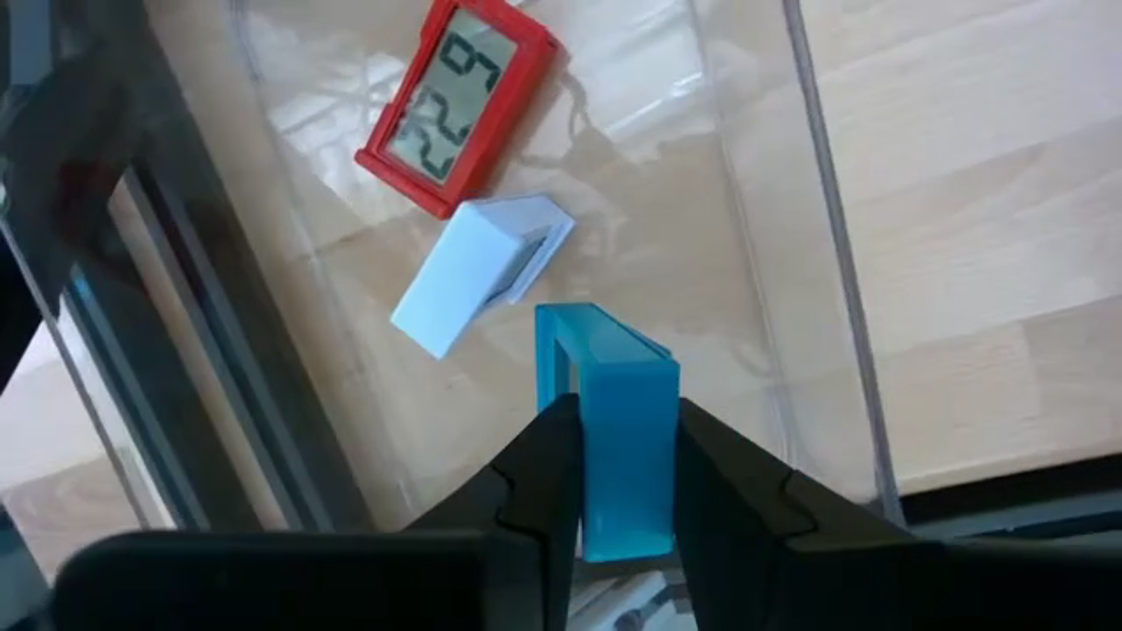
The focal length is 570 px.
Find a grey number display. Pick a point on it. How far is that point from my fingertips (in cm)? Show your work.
Where the fingertips would meet: pixel (619, 420), depth: about 11.0 cm
Grey number display: pixel (460, 106), depth: about 16.8 cm
Forward = object depth - fingertip depth = 16.8 - 11.0 = 5.8 cm
Right of the fingertips: about -4.2 cm
Down from the fingertips: about -8.3 cm
Total distance = sqrt(forward^2 + right^2 + down^2) = sqrt(5.8^2 + (-4.2)^2 + (-8.3)^2) = 11.0 cm
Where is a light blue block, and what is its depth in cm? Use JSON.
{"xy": [605, 412], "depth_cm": 9.1}
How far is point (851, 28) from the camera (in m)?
0.15
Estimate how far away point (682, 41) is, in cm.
16.5
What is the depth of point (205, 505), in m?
0.23
